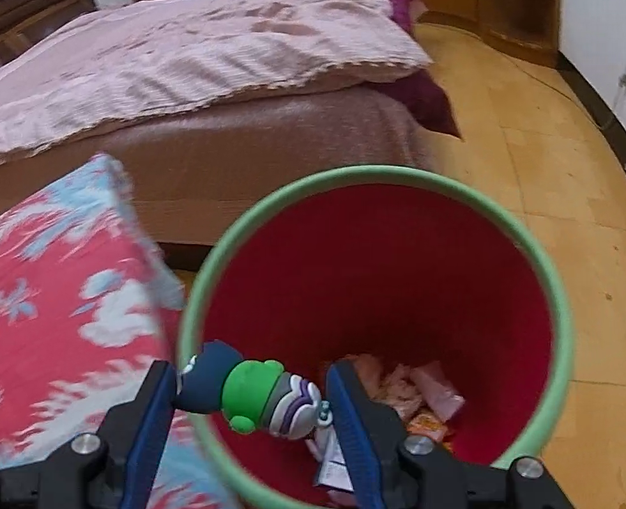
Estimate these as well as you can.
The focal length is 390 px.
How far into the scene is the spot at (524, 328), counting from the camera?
23.6 centimeters
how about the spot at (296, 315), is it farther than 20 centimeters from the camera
Yes
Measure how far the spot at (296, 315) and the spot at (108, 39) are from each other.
166.6 centimeters
